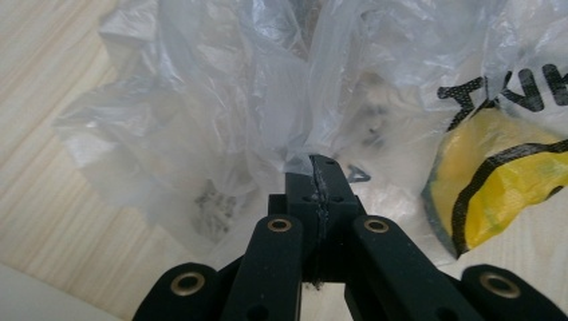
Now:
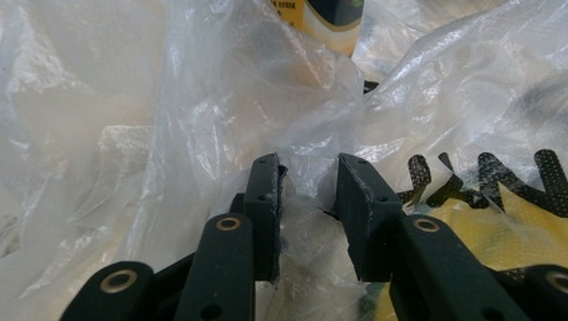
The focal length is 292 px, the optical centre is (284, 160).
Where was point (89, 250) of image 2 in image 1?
[231, 215]
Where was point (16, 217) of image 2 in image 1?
[173, 205]
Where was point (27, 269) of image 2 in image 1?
[195, 235]
